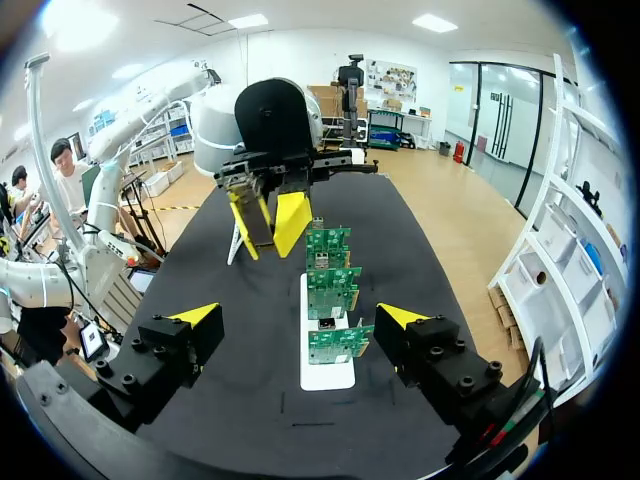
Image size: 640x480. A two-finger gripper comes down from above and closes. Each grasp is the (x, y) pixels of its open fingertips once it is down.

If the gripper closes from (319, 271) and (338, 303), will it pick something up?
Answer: Yes

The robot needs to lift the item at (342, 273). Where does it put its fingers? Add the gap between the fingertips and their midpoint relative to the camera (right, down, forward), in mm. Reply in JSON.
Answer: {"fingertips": [[300, 285], [365, 287]], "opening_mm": 82, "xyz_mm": [32, 66, 257]}

